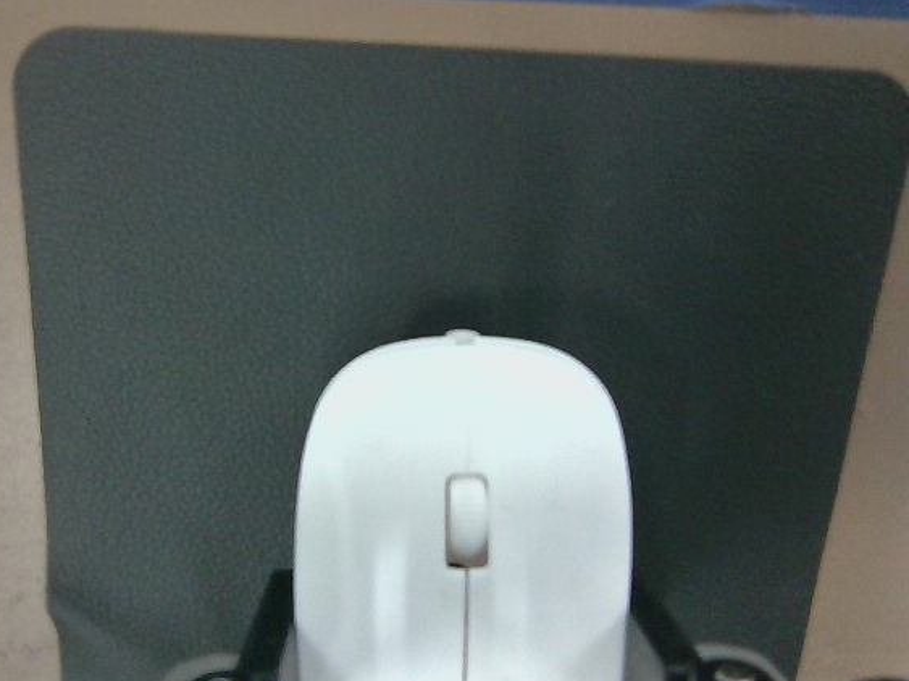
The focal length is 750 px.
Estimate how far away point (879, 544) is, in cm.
16.0
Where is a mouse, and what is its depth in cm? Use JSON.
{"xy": [465, 502], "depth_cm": 12.3}
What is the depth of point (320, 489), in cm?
12.4
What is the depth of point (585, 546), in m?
0.125
